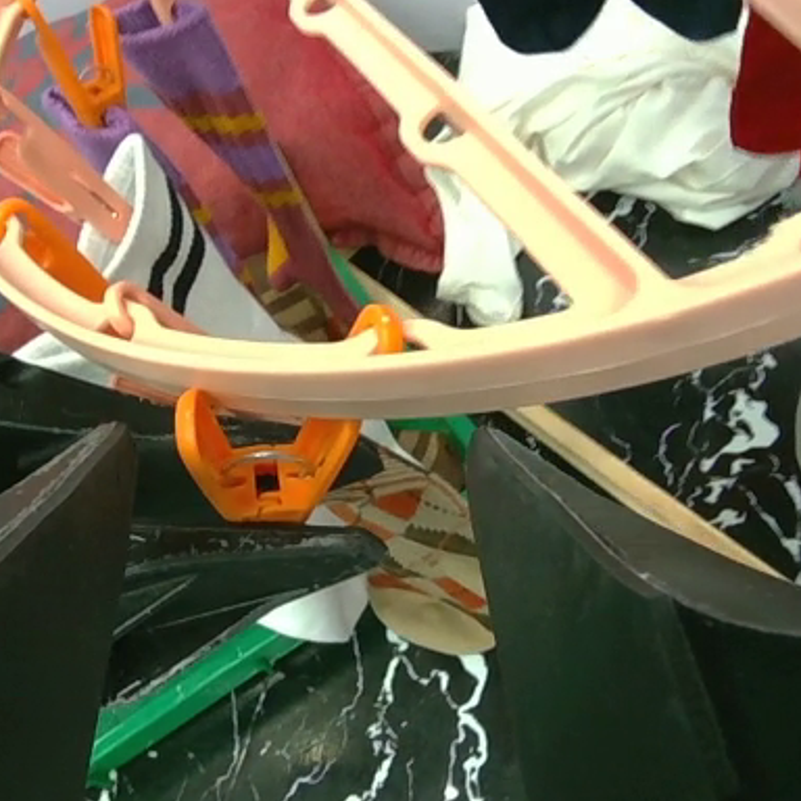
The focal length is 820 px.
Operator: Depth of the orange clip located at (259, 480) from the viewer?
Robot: approximately 17.1 cm
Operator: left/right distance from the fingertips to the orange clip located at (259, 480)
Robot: 0.7 cm left
